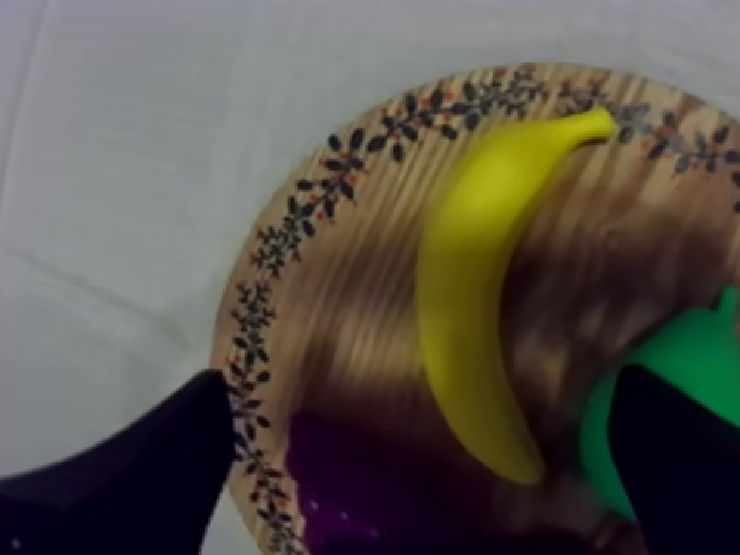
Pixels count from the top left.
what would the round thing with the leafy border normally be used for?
it's normally used for holding or serving food.
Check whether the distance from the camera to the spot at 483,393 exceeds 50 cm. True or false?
false
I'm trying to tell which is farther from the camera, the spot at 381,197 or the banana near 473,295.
the spot at 381,197
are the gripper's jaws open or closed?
they're open, with a wide gap between them.
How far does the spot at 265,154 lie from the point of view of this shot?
27.9 cm
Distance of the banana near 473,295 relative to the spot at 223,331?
13.1 cm
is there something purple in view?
yes, there is
